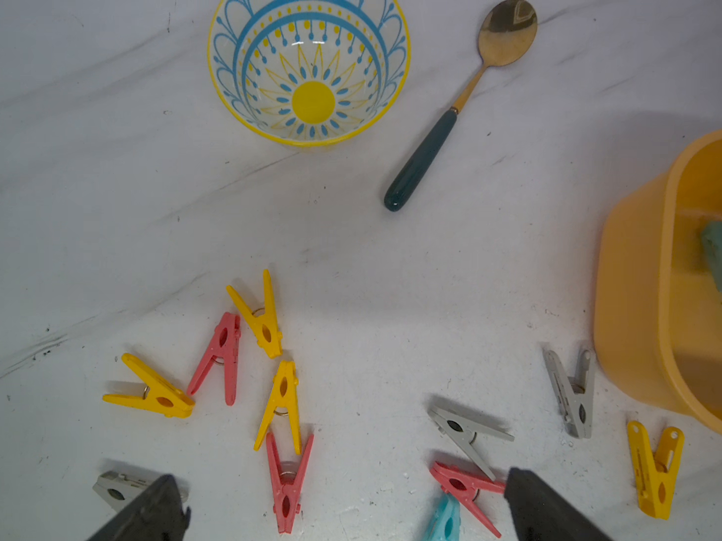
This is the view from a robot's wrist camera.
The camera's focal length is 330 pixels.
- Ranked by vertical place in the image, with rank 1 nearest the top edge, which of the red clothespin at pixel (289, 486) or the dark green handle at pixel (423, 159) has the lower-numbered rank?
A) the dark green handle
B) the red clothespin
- A
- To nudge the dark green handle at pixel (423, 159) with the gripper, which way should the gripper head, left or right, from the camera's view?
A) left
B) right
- B
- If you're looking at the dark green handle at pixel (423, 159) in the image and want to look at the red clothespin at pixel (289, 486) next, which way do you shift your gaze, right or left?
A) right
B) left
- B
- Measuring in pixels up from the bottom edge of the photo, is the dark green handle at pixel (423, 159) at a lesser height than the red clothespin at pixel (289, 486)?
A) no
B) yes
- A
